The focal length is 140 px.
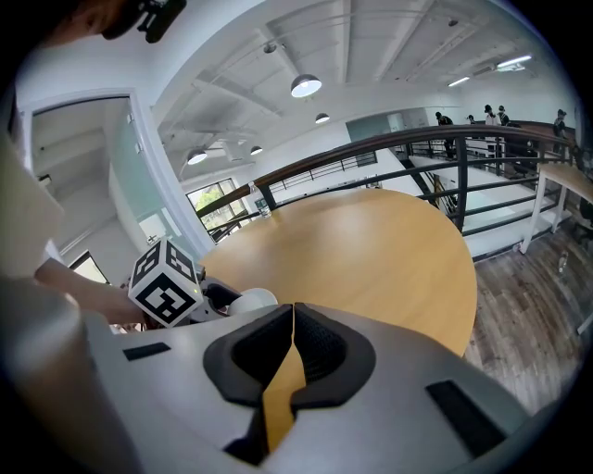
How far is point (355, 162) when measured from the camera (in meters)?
5.524

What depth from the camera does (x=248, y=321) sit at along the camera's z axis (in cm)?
7.1

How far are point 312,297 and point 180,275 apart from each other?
0.208 metres

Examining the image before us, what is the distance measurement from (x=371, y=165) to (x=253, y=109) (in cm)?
526.2

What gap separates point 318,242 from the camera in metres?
0.393

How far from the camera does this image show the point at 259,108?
392.3 centimetres

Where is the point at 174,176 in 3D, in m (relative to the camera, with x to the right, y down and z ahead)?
(-1.078, -0.498, 0.959)

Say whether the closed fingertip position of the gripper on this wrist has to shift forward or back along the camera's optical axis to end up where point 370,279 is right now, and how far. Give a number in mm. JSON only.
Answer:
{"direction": "forward", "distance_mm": 116}

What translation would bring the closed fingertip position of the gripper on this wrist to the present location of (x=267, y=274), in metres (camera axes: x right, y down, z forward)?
(-0.067, 0.057, 0.242)

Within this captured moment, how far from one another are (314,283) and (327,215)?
0.324 m

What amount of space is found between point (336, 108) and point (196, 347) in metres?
7.129

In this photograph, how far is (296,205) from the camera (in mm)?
809

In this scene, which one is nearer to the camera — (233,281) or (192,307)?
(192,307)

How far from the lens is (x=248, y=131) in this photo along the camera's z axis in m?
4.925

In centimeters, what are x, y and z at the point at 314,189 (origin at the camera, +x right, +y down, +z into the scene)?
(78.3, -178.7, 561.6)

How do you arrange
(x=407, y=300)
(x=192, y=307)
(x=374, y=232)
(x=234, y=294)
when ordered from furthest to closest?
(x=374, y=232)
(x=234, y=294)
(x=407, y=300)
(x=192, y=307)

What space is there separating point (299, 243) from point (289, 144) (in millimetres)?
6612

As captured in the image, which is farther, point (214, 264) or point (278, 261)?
point (214, 264)

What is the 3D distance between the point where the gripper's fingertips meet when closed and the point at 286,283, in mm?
198

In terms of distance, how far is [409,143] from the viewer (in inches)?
21.62

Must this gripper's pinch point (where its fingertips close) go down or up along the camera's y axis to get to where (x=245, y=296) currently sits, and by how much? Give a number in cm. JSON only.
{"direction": "down", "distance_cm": 7.0}

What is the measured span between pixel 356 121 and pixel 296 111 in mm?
2626

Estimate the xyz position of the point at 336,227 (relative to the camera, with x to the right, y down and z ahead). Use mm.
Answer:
(128, -15, 422)

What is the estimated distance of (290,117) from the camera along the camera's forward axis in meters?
4.984

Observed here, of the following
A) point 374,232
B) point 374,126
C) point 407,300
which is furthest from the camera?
point 374,126

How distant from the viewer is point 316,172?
5.587m
